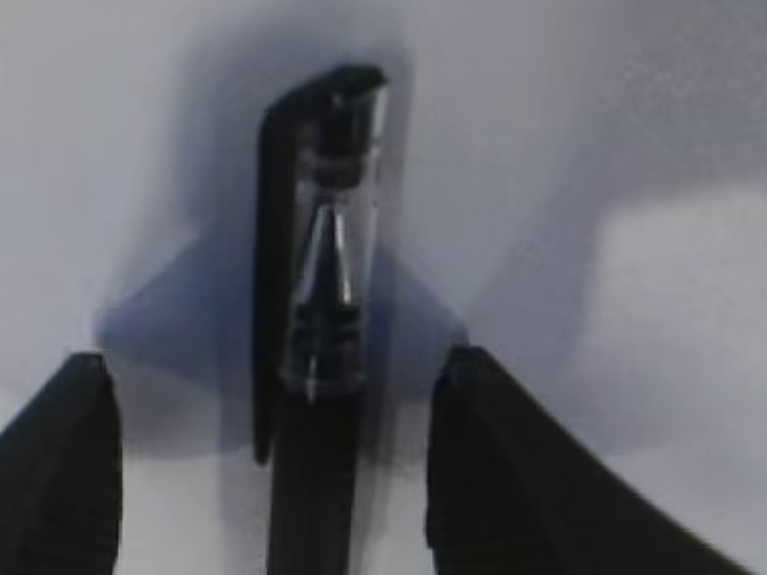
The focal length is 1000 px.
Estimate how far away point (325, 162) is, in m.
0.103
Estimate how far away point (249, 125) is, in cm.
10.9
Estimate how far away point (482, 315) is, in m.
0.116
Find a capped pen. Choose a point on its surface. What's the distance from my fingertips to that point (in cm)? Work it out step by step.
Where the fingertips would meet: at (267, 381), depth ≈ 12.1 cm
Capped pen: at (321, 333), depth ≈ 11.0 cm
Forward = object depth - fingertip depth = 11.0 - 12.1 = -1.1 cm
Right of the fingertips ≈ 0.6 cm
Down from the fingertips ≈ -0.8 cm
Straight-line distance = sqrt(forward^2 + right^2 + down^2) = sqrt((-1.1)^2 + 0.6^2 + (-0.8)^2) = 1.5 cm
